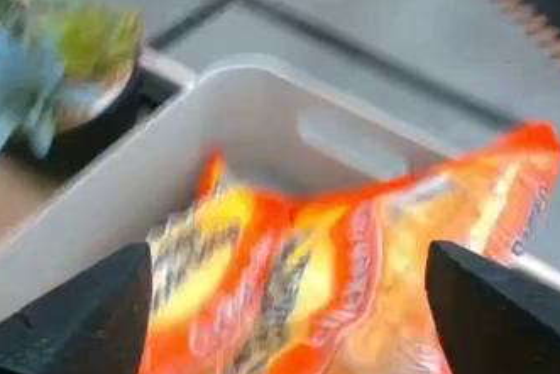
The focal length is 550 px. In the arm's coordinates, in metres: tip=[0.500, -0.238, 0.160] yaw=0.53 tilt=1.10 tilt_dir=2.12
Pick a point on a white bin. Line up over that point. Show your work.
White bin: pixel (269, 88)
Spot straight below the gripper: (296, 363)
Error right in the picture ≈ -0.005 m
Error up in the picture ≈ 0.143 m
Picture right, in the arm's axes = (cos(yaw), sin(yaw)) = (cos(0.53), sin(0.53)) = (0.863, 0.506)
Picture up, in the arm's axes = (-sin(yaw), cos(yaw)) = (-0.506, 0.863)
Move = error right × picture right + error up × picture up = -0.005 × (0.863, 0.506) + 0.143 × (-0.506, 0.863) = (-0.077, 0.121) m
Target = tip + move = (0.500, -0.238) + (-0.077, 0.121) = (0.423, -0.117) m
Distance to move = √((-0.077)² + 0.121²) = 0.143 m
Lined up already (within 0.02 m)? 0.143 ≥ 0.02, so no
